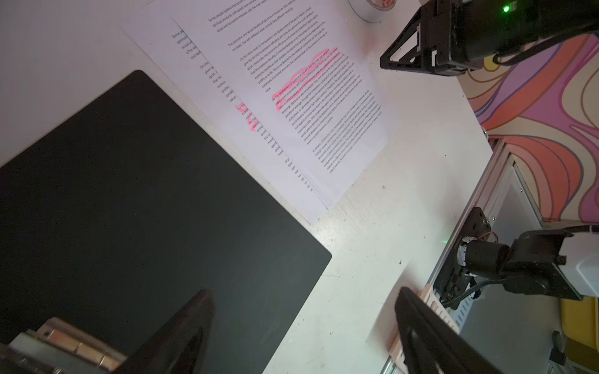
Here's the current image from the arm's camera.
How much further away from here is point (234, 352) than point (135, 284)?
Something like 3.3 centimetres.

How much further away from here is point (533, 169) than point (79, 254)?
Something like 33.3 centimetres.

camera to point (85, 295) distance pls
Estimated at 18.8 centimetres.

